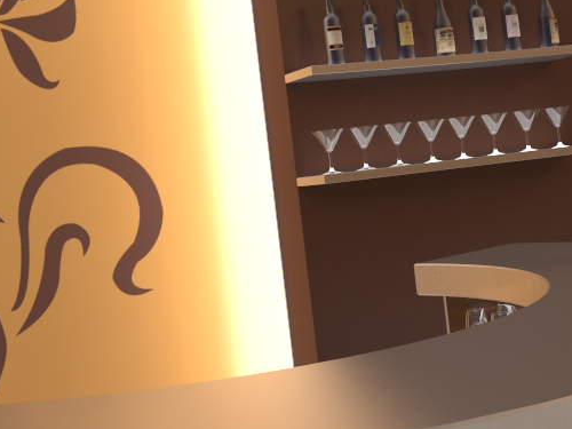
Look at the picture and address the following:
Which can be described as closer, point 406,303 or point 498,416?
point 498,416

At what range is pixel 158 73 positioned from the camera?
464 cm

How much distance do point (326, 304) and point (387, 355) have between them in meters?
2.44

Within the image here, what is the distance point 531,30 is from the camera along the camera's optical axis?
4.51 metres

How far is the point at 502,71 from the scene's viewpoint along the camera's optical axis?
14.7 ft

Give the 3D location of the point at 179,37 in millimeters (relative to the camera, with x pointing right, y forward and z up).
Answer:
(-500, 4698, 829)

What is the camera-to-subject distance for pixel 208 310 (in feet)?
15.6

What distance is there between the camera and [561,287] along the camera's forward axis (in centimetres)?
232

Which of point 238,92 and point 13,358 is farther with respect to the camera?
point 238,92

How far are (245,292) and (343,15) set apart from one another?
142 cm

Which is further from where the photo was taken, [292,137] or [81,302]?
[81,302]

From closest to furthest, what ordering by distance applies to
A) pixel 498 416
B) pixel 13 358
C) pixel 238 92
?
pixel 498 416 < pixel 13 358 < pixel 238 92

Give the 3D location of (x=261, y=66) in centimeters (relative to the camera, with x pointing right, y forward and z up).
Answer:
(-14, 567, 83)

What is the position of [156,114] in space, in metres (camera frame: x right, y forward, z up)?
(-0.60, 4.63, 0.46)

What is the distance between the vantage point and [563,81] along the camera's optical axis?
4.55 meters

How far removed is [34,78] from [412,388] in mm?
3239

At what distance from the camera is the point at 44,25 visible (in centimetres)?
435

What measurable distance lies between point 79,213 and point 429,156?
1.54 metres

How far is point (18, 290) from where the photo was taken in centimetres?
426

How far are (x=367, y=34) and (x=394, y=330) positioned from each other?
1.23 metres

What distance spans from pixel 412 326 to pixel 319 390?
286cm

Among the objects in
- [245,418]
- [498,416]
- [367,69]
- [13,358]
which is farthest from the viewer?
[13,358]

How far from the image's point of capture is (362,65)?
3.97 meters
